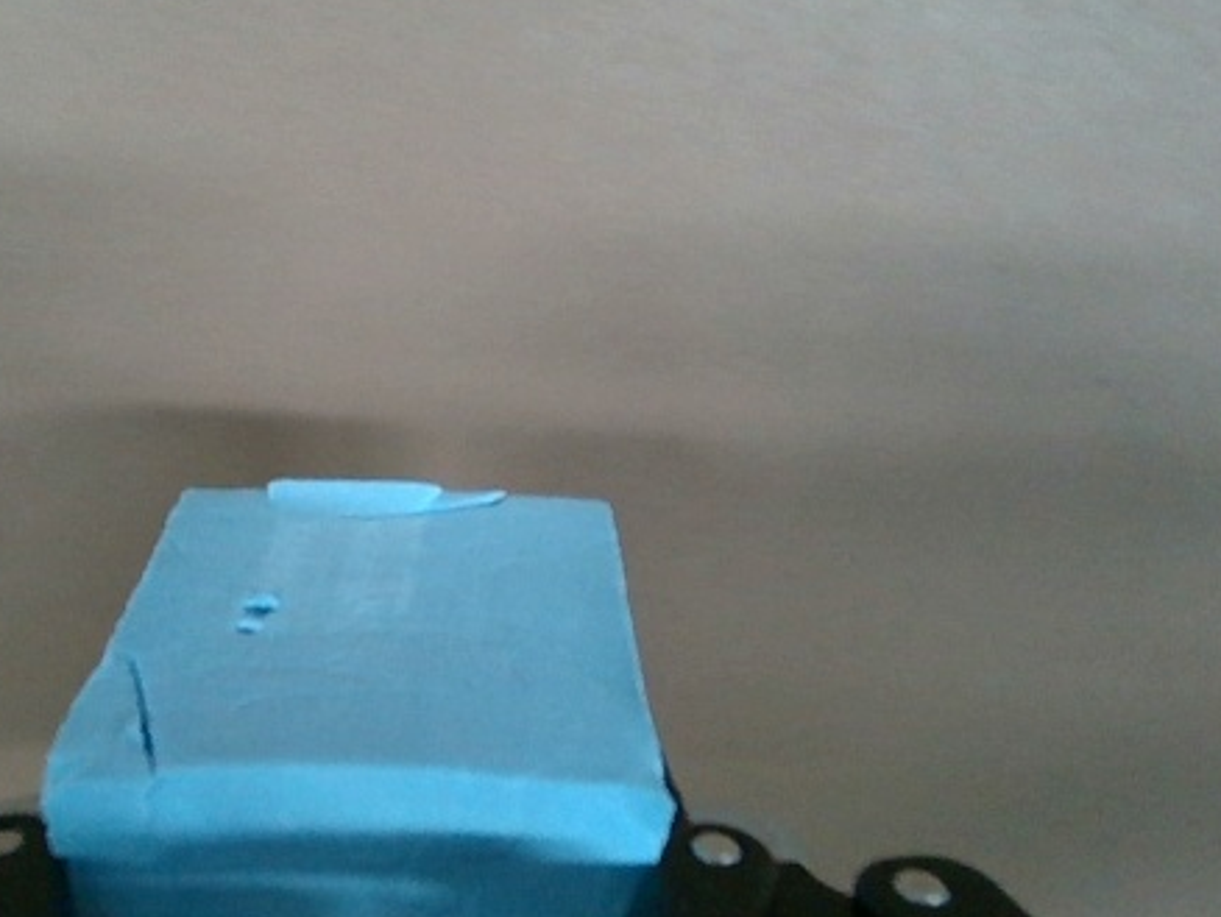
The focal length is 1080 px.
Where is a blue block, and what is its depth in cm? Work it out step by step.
Position in the image: (358, 795)
Edge pixels: (51, 756), (659, 756)
Apparent span = 659 - 51 = 608 px
Actual span ~ 6.4 cm
Depth = focal length * actual span / apparent span = 1080 * 6.4 / 608 = 11.4 cm
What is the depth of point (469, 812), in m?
0.113
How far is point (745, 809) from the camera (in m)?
0.250
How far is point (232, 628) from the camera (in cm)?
13.1
